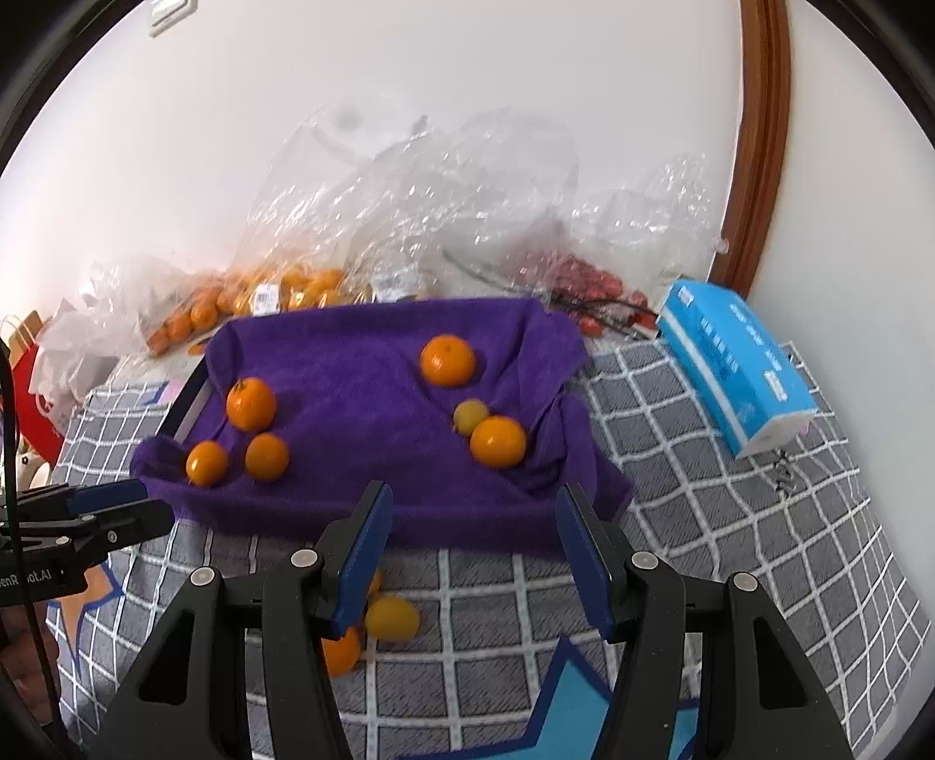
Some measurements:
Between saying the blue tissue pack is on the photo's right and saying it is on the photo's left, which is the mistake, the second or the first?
The second.
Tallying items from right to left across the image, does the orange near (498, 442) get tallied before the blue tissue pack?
No.
